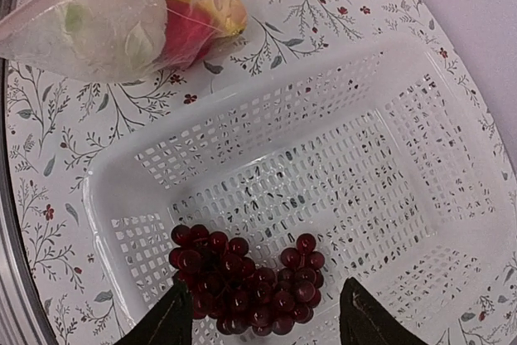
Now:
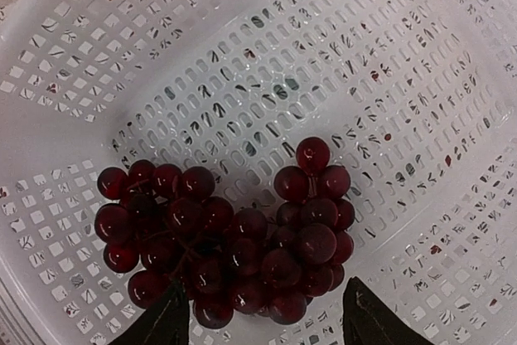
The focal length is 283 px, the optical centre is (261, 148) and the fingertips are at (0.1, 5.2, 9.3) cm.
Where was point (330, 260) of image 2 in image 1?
[309, 301]
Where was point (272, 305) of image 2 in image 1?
[275, 321]
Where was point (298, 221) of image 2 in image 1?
[293, 278]
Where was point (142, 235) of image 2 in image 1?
[201, 271]
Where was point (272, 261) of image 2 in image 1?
[280, 296]
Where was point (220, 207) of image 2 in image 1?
[249, 264]
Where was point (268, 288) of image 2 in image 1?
[273, 311]
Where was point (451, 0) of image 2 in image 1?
[410, 159]
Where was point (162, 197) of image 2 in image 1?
[214, 251]
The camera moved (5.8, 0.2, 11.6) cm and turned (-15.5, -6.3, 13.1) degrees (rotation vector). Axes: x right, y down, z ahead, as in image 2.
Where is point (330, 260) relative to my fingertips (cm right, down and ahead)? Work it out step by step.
Match in image 1: (309, 301)
Lens distortion: too large to triangulate
Depth ~ 13.5 cm
Right of the camera ~ 3.6 cm
Down from the camera ~ 5.8 cm
Offset = (right, down, depth) - fingertips = (3.6, 5.8, 13.5) - (0.1, 5.2, 9.3) = (3.5, 0.6, 4.2) cm
Between the fingers? no
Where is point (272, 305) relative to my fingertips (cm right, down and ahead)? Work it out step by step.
Match in image 1: (275, 321)
Lens distortion: too large to triangulate
Depth ~ 12.3 cm
Right of the camera ~ 0.6 cm
Down from the camera ~ 7.6 cm
Offset = (right, down, depth) - fingertips = (0.6, 7.6, 12.3) - (0.1, 5.2, 9.3) = (0.5, 2.4, 3.0) cm
Between the fingers? no
